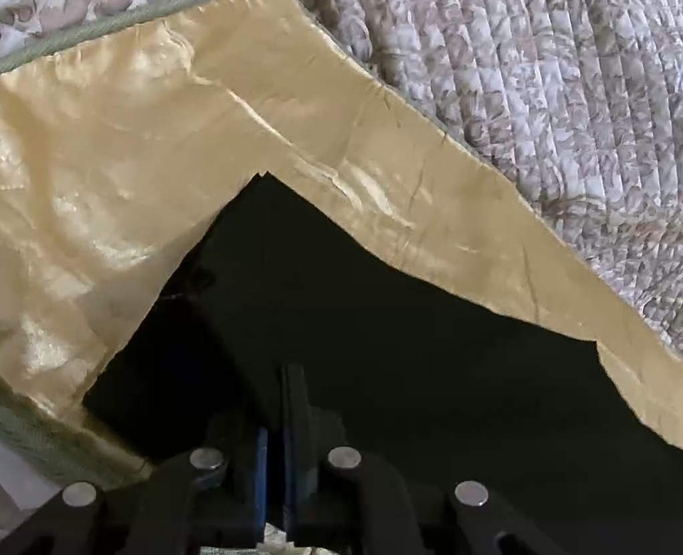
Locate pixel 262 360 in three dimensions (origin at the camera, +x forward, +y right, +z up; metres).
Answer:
(0.150, -0.029, -0.031)

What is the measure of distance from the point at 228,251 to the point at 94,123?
0.099 metres

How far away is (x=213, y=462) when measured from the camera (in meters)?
0.071

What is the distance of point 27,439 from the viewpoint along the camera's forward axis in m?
0.092

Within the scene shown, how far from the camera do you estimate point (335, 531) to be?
6.3 centimetres

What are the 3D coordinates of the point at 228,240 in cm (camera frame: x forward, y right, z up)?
(17.8, -5.0, 1.6)

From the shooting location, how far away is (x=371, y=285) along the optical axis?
0.217 m

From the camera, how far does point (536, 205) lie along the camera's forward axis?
53.4 centimetres

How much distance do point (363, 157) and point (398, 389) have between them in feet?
0.634

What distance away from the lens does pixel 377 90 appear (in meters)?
0.417

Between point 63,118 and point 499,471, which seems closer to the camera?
point 63,118

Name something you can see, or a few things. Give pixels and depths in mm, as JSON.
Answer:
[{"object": "black pants", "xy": [412, 343], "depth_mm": 206}, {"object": "gold satin sheet", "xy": [64, 209], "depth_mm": 137}, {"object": "quilted bed", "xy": [545, 30], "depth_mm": 425}]

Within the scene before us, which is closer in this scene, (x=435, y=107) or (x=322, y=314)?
(x=322, y=314)

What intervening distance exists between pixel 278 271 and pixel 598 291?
485 mm

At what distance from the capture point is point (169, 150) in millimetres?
191

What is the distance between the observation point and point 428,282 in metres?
0.249

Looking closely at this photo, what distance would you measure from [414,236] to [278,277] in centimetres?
15.0

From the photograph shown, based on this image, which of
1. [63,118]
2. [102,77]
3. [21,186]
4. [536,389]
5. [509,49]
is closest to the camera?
[21,186]
